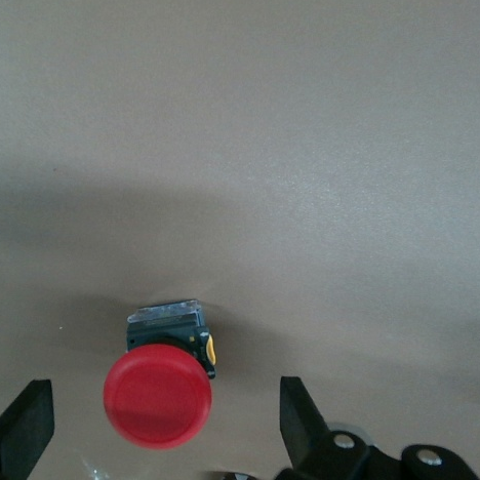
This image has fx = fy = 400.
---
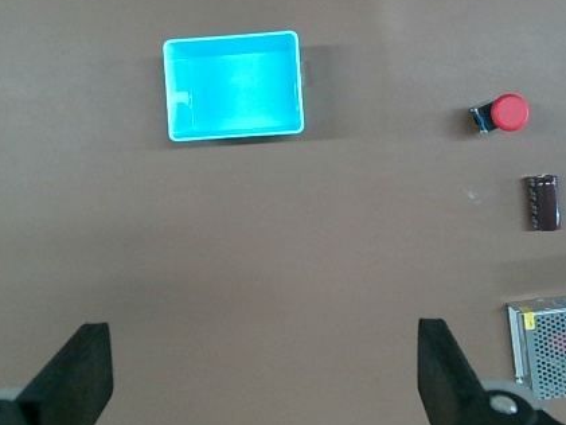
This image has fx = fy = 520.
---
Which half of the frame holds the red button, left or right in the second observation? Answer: right
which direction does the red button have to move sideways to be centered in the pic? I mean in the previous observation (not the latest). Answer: right
